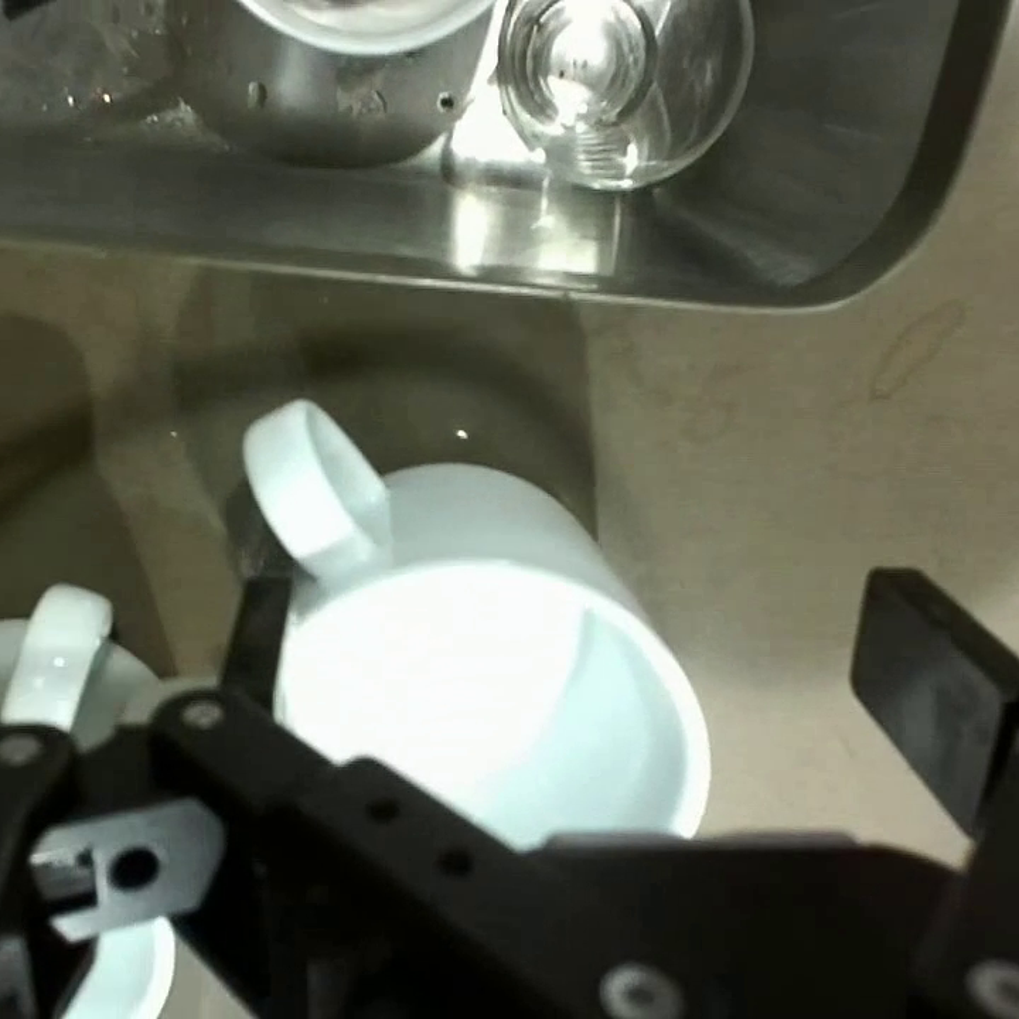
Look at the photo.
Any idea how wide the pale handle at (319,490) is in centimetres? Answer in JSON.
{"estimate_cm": 3.2}

